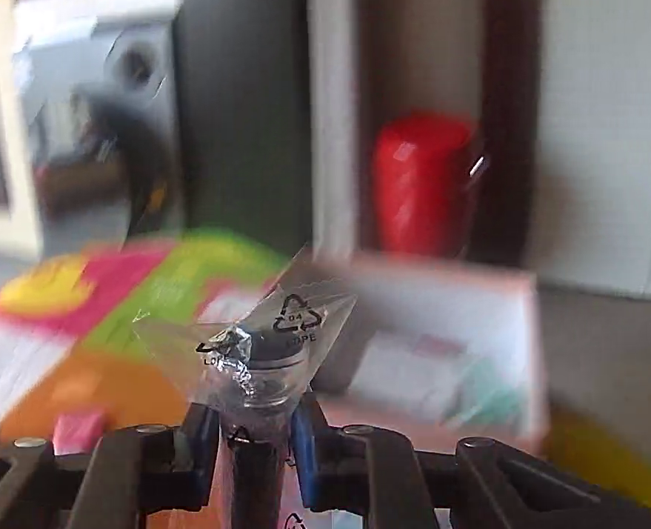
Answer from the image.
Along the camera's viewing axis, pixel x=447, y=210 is 4.2 ft out.
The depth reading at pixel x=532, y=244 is 5.6 ft.
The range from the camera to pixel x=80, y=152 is 4.9 ft.
